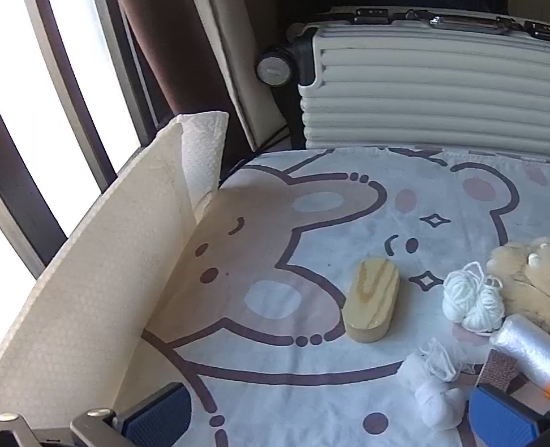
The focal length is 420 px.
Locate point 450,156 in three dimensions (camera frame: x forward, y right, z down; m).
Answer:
(0.572, 0.250, -0.103)

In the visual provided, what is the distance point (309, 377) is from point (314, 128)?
39.2 centimetres

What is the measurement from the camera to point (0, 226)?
40.1cm

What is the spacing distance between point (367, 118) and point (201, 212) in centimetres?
27.4

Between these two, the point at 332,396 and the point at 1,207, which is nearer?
the point at 332,396

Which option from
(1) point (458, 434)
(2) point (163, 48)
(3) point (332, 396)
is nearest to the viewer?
(1) point (458, 434)

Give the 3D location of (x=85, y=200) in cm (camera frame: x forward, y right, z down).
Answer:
(54.8, -26.4, -3.9)

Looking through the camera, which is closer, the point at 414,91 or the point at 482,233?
the point at 482,233

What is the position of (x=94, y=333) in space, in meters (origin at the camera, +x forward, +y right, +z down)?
(0.363, -0.172, 0.096)

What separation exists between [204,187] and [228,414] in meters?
0.347

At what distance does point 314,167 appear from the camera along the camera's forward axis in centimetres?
61.1

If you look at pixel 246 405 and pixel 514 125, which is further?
pixel 514 125

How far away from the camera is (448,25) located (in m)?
0.517

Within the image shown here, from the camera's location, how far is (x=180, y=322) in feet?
1.494

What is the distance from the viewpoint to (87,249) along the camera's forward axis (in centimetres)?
37.2

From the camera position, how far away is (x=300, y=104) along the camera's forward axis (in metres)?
0.646

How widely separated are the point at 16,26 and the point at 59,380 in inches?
15.51

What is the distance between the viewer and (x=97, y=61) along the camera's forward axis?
553mm

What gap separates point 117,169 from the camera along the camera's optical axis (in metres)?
0.611

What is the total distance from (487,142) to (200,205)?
17.04 inches

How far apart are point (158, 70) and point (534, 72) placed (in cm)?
51.2

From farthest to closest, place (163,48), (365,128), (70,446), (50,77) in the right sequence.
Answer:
(365,128), (163,48), (50,77), (70,446)

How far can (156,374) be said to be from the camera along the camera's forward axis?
1.344ft
